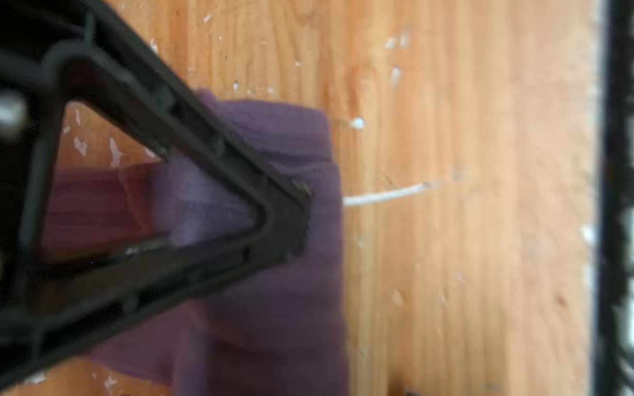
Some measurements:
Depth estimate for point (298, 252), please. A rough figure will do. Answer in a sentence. In camera coordinates, point (298, 252) has a depth of 10 cm.
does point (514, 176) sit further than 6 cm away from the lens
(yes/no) Yes
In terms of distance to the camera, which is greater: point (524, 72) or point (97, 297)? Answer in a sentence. Comparing point (97, 297) and point (524, 72), the more distant object is point (524, 72).
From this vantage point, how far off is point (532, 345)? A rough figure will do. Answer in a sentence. From the look of it, point (532, 345) is 10 cm from the camera.
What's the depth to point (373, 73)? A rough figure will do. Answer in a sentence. The range from the camera to point (373, 73) is 11 cm.
